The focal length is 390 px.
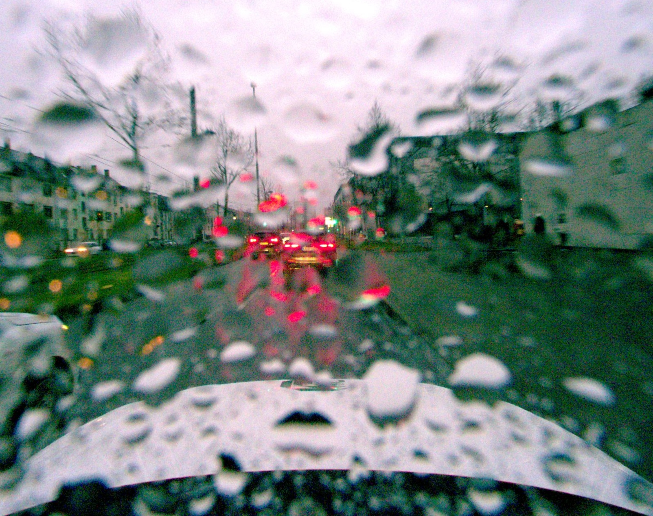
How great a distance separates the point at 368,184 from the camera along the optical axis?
3654cm

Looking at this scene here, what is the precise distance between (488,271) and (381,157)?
2069cm

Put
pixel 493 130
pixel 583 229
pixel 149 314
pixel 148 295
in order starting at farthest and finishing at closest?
pixel 583 229 → pixel 493 130 → pixel 148 295 → pixel 149 314

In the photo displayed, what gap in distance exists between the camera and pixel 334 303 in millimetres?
12773

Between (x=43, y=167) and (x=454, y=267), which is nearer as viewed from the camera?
(x=454, y=267)

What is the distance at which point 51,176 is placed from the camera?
2561 cm

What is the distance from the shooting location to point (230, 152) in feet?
84.3

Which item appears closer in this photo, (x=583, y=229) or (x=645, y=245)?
(x=645, y=245)

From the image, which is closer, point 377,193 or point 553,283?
point 553,283

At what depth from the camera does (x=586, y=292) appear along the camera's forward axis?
26.7 feet

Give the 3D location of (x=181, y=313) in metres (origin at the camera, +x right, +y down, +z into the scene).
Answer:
(-2.81, 1.05, 7.52)

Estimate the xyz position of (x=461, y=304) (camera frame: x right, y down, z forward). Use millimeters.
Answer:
(2507, 842, 7653)

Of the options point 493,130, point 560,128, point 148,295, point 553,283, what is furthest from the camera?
point 560,128

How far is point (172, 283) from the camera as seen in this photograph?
11.9m

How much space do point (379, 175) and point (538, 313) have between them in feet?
85.4

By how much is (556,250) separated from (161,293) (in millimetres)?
17026

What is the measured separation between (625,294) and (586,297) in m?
0.70

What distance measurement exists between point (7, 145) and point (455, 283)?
2529 inches

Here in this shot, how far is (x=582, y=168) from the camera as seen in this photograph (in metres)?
18.4

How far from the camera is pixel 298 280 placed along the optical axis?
42.0 feet

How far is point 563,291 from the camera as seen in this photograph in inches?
326

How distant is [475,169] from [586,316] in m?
27.6

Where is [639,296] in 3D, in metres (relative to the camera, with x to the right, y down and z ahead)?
(5.58, 0.66, 7.46)
